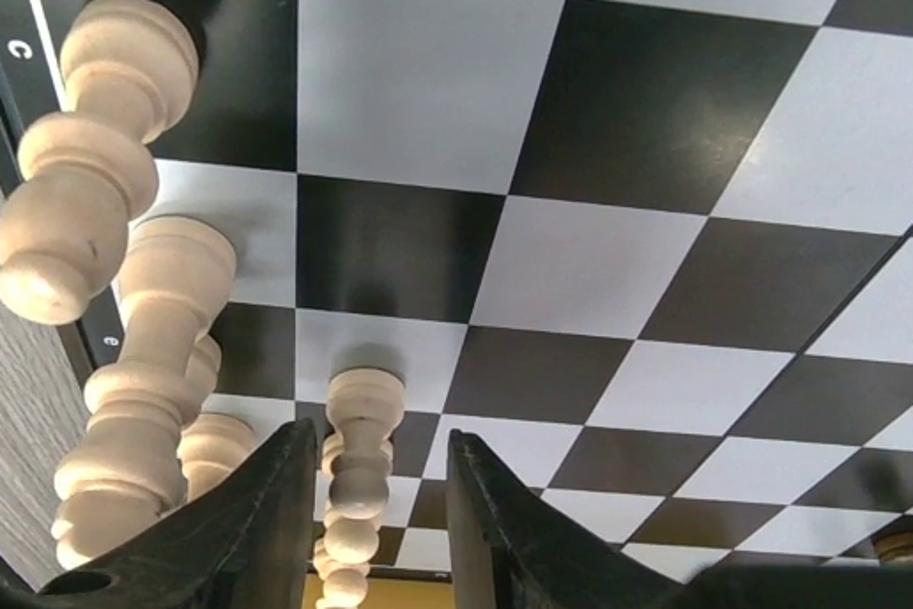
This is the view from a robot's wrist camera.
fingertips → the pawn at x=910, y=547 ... 162 millimetres
